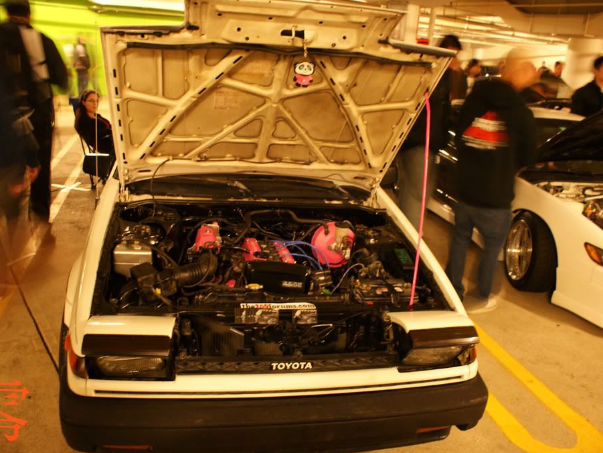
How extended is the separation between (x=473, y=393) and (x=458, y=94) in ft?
13.6

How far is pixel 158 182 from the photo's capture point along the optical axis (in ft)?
9.30

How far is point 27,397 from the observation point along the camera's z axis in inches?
101

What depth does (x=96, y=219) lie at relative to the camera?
2479mm

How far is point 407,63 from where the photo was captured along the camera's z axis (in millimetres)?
2442

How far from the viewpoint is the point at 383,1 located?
11467 millimetres

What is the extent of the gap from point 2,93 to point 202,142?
1200mm

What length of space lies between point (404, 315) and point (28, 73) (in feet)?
11.9

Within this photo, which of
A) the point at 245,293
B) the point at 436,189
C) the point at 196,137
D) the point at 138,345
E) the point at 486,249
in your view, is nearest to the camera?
the point at 138,345

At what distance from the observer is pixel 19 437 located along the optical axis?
2315mm

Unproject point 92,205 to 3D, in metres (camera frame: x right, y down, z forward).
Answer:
(-2.46, -0.25, 5.52)

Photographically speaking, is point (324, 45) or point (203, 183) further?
point (203, 183)

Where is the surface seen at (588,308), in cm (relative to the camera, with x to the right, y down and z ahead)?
(214, 61, 355)

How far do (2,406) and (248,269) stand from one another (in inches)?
60.5

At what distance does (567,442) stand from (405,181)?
2.41 meters

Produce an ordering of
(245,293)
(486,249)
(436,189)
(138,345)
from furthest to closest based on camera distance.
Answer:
(436,189)
(486,249)
(245,293)
(138,345)

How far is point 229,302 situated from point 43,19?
13.9 metres

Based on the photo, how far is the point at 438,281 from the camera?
94.7 inches

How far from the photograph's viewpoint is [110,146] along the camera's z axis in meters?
5.57

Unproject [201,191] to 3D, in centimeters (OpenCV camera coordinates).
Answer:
(-60, -21, 283)

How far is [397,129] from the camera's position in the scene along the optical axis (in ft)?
9.36

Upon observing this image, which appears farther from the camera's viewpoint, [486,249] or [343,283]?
[486,249]

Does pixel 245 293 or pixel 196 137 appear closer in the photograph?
pixel 245 293
